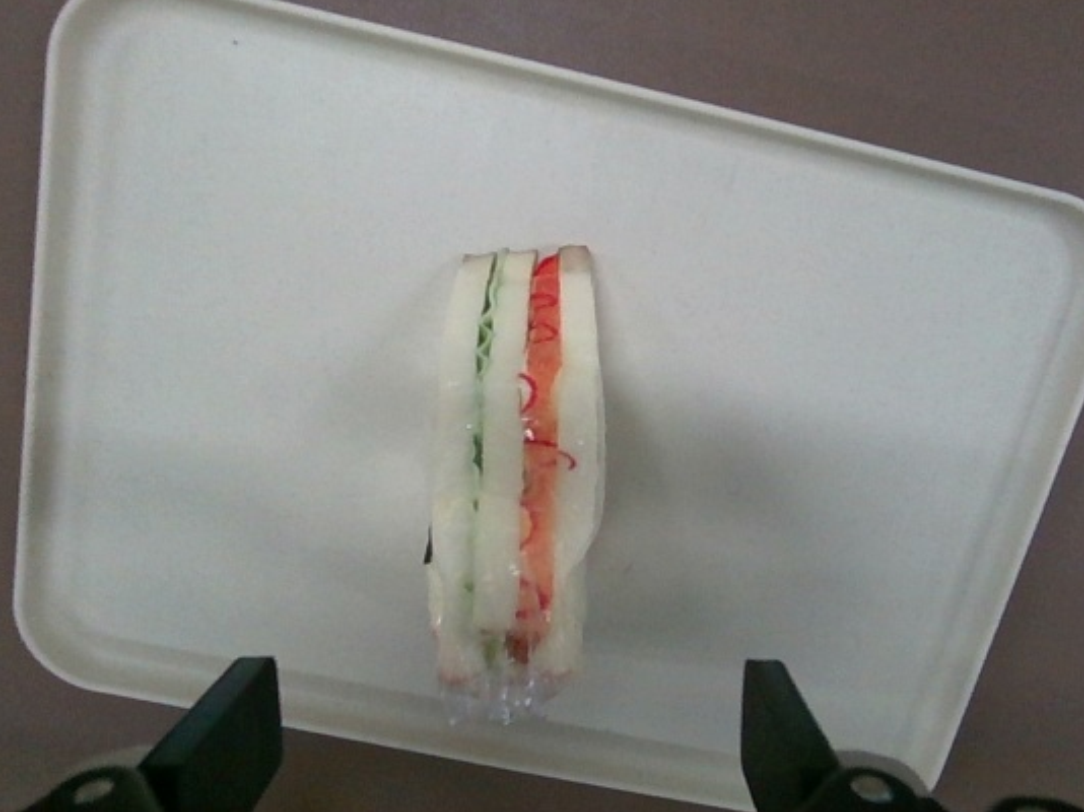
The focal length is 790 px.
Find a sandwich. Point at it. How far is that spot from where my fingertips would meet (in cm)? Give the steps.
Where the fingertips would meet: pixel (517, 671), depth ≈ 16.3 cm
Sandwich: pixel (518, 476), depth ≈ 22.6 cm
Ahead = object depth - fingertip depth = 22.6 - 16.3 = 6.3 cm
Right of the fingertips ≈ -0.4 cm
Down from the fingertips ≈ -3.6 cm
Straight-line distance = sqrt(ahead^2 + right^2 + down^2) = sqrt(6.3^2 + (-0.4)^2 + (-3.6)^2) = 7.3 cm
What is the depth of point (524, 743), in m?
0.325
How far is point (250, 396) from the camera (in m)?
0.291
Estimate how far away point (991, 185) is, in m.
0.273
